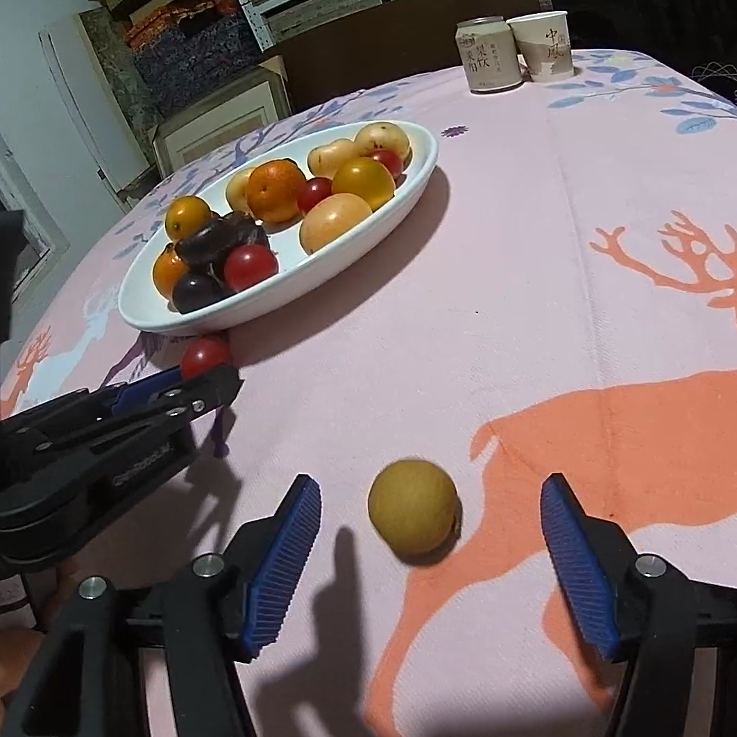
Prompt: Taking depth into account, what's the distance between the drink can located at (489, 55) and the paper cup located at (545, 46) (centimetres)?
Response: about 6.4 cm

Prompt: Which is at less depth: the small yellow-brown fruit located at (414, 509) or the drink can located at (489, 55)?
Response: the small yellow-brown fruit

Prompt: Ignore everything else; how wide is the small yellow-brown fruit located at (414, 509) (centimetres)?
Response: about 2.7 cm

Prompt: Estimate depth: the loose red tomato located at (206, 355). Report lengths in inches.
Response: about 7.6 in

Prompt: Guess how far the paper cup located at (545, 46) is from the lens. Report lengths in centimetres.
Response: about 35.9 cm

